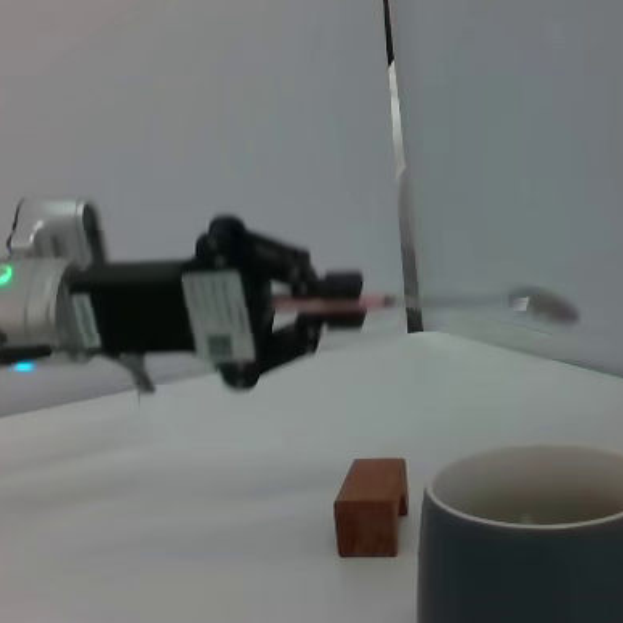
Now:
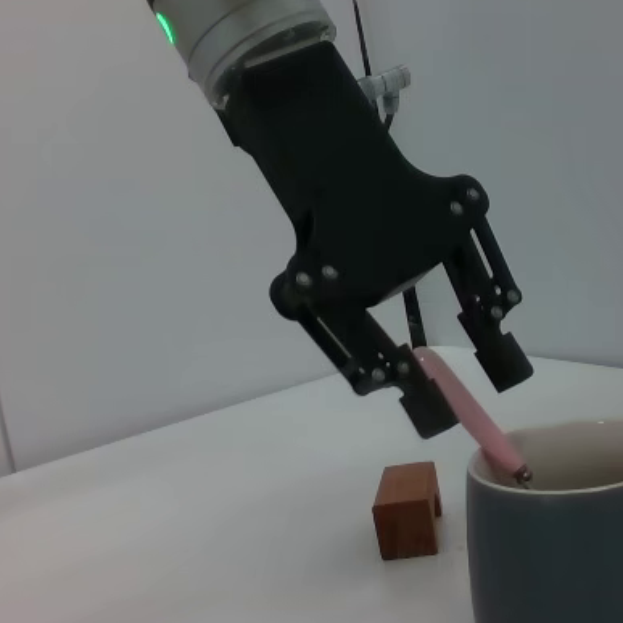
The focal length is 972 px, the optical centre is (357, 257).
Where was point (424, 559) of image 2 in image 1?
[381, 560]
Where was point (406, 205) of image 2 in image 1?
moved
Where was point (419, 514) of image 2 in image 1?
[381, 514]
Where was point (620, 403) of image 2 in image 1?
[608, 414]
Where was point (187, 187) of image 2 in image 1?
[192, 147]
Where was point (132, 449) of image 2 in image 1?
[110, 409]
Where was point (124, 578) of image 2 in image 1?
[78, 546]
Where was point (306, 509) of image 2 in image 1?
[273, 493]
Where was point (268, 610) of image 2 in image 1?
[215, 599]
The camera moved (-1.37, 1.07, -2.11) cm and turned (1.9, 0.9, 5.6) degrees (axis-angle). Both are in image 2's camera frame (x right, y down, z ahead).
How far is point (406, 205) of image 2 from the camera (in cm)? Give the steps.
In image 1: it moved, so can't triangulate
Depth by eye ≈ 34.7 cm
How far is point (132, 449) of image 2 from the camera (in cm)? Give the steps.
In image 1: (110, 409)
Lens distortion: small
With the camera's turn undone = (110, 409) rotated by (-1.9, -0.9, -5.6) degrees = (110, 467)
Shift in x = 110 - 132 = -22 px
Pixels from centre = 110 - 357 = -247 px
Depth = (focal length · move right - pixels from centre · move ahead) / shift = (972 · (-1.37) - (-247) · (-2.11)) / (-22) = (-1331.64 - 521.17) / (-22) = -1852.81 / (-22) = 84.2 cm
